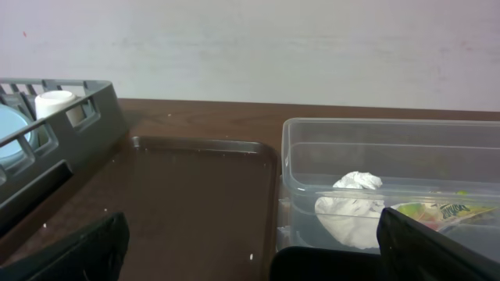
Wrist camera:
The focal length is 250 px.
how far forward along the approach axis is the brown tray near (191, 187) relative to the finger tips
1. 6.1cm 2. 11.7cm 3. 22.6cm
3.
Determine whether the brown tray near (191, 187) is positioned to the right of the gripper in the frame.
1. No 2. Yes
1.
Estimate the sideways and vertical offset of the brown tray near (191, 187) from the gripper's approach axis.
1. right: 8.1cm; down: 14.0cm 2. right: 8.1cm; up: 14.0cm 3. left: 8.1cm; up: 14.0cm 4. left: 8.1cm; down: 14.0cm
4.
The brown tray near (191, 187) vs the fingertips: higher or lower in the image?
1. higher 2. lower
1.
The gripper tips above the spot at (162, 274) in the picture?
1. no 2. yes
2.
